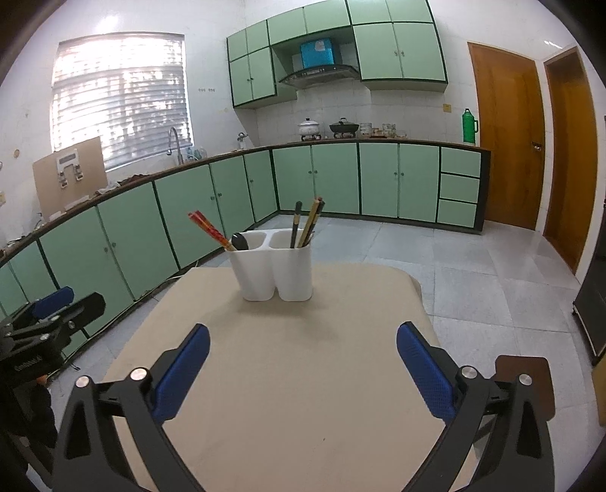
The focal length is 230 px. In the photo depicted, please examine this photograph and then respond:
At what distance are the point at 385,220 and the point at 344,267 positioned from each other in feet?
5.777

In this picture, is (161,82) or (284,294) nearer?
(284,294)

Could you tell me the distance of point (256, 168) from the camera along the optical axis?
215.8 centimetres

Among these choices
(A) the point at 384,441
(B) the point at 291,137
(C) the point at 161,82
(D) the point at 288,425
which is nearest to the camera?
(A) the point at 384,441

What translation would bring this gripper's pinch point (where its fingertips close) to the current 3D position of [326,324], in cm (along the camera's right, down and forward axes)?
(3.9, 7.6, 25.3)

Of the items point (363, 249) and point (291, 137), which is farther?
point (291, 137)

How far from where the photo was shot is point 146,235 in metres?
1.277

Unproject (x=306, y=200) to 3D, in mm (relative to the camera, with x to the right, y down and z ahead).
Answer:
(40, -607, 2405)

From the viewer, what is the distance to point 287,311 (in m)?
0.421

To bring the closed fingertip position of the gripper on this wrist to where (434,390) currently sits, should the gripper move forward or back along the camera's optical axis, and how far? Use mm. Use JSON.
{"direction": "back", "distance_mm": 56}

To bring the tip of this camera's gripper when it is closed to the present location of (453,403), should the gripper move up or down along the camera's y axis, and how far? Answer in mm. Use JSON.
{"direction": "down", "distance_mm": 18}

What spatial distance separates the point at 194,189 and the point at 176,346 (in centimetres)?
147.8

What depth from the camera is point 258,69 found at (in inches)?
75.92

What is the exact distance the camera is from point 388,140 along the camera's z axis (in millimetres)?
1713

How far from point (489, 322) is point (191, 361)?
1.293 m

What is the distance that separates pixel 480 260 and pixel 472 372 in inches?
69.76

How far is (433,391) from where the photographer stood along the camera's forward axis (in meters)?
0.074

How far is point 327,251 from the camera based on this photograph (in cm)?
171.7

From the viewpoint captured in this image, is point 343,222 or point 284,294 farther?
point 343,222

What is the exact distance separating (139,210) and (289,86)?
2.132m

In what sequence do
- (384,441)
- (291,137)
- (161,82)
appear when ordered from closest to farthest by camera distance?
(384,441) < (161,82) < (291,137)

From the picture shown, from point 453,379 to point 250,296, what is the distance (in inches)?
16.43

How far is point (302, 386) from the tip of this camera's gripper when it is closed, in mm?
204

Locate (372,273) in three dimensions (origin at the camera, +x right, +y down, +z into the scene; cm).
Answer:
(15.4, 3.4, 50.2)

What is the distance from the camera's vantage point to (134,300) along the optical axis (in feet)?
4.073

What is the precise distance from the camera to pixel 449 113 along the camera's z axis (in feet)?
5.560

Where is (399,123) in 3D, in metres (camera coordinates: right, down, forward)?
(1.018, -1.417, 2.023)
